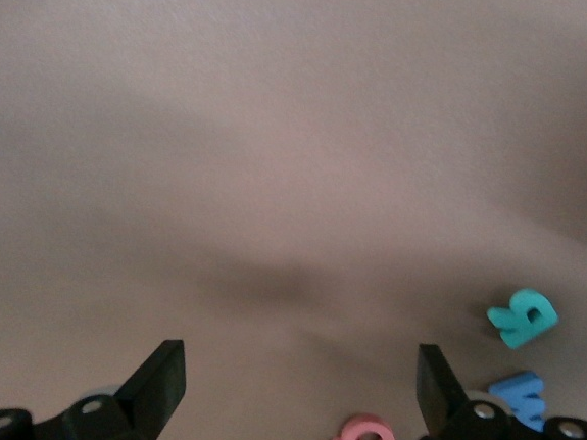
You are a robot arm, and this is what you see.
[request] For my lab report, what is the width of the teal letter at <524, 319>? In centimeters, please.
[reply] Approximately 3 centimeters.
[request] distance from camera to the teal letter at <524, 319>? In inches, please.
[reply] Roughly 9 inches.
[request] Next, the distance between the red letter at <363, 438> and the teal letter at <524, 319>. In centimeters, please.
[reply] Approximately 12 centimeters.
